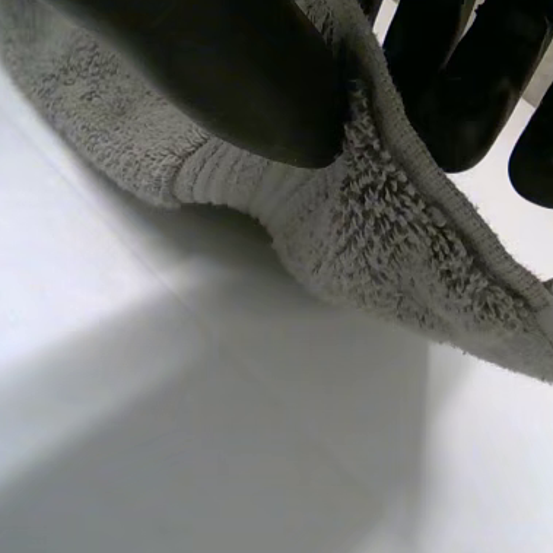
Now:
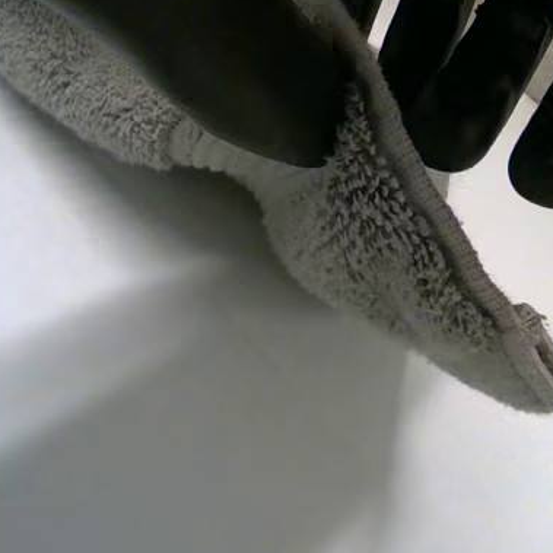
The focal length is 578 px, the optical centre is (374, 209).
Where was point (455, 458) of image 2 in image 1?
[452, 466]
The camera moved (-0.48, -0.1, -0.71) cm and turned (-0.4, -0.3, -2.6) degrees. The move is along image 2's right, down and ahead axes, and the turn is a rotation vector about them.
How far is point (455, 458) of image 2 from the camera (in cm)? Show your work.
In image 1: (452, 466)
Lens distortion: small
Without the rotation = (452, 466) rotated by (0.4, 0.3, 2.6) degrees = (443, 465)
Shift in x = 443 - 455 = -12 px
Pixels from centre = 443 - 374 = 69 px
Depth = (focal length * move right - pixels from centre * move ahead) / shift = (578 * (-0.48) - 69 * (-0.71)) / (-12) = (-277.44 - (-48.99)) / (-12) = -228.45 / (-12) = 19.0 cm
